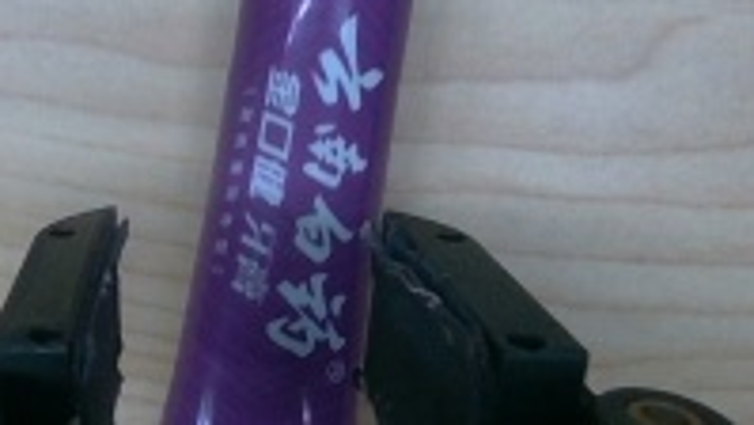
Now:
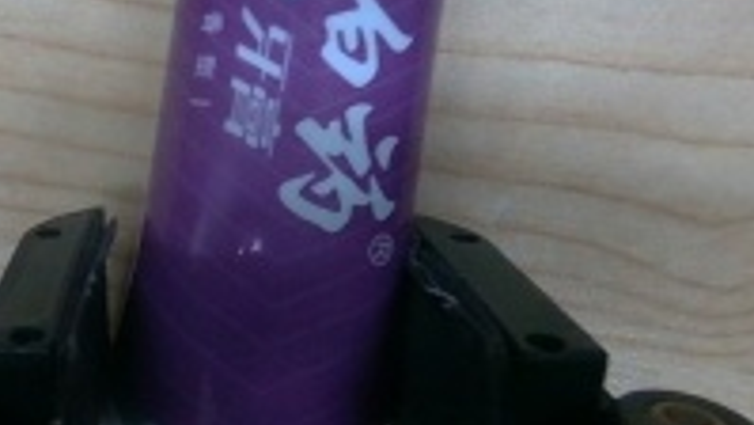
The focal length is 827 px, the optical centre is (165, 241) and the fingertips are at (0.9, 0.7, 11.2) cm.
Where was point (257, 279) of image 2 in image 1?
[251, 385]
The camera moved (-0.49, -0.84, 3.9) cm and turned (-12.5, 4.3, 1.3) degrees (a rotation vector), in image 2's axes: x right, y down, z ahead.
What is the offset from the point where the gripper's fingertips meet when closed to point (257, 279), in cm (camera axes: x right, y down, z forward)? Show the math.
In image 1: (251, 385)
Lens distortion: small
With the camera's turn undone = (251, 385) rotated by (12.5, -4.3, -1.3) degrees = (189, 202)
Parallax in y = 202 - 279 = -77 px
Pixels from centre = 202 - 241 = -39 px
Depth = (focal length · move down - pixels from centre · move ahead) / parallax = (827 · (-0.84) - (-39) · 3.9) / (-77) = (-694.68 - (-152.1)) / (-77) = -542.58 / (-77) = 7.0 cm
Right of the camera = (x - centre x) · depth / focal length = (257 - 165) · 7.0 / 827 = 0.8 cm
Down from the camera = (y - centre y) · depth / focal length = (279 - 241) · 7.0 / 827 = 0.3 cm
Offset = (right, down, depth) - fingertips = (0.8, 0.3, 7.0) - (0.9, 0.7, 11.2) = (-0.1, -0.4, -4.2) cm
Between the fingers? maybe
